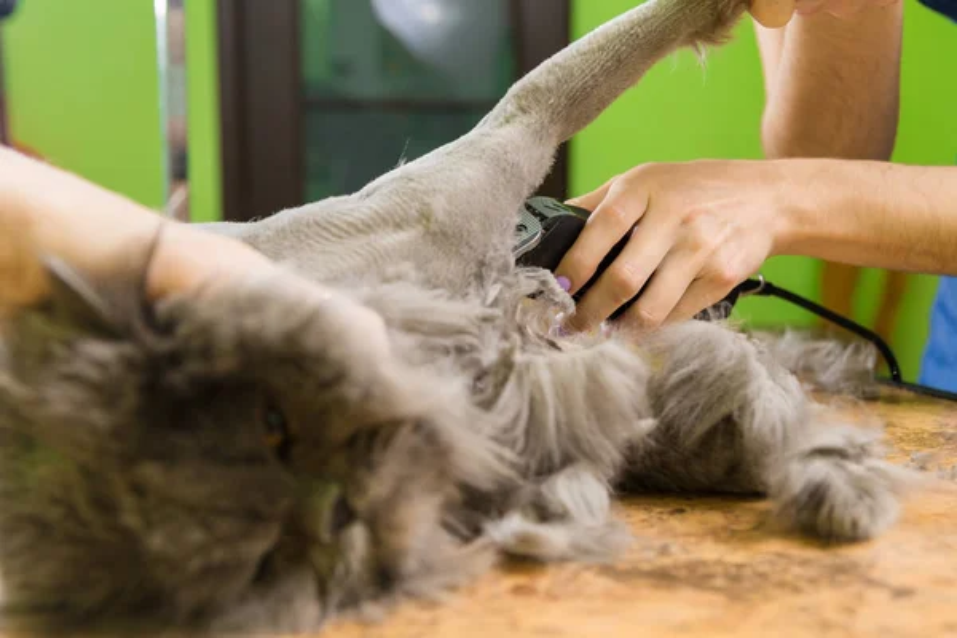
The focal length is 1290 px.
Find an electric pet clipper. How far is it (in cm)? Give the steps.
Pixel: (562, 233)
Edges: (520, 224), (731, 310)
Size in pixels = √((731 - 520)² + (310 - 224)²) = 228 px
True size ≈ 15.0 cm
Distance from the camera = focal length · true size / size in pixels = 1290 · 15.0 / 228 = 84.9 cm
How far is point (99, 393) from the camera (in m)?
0.578
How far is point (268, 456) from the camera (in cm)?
58.7
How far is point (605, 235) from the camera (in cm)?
87.2
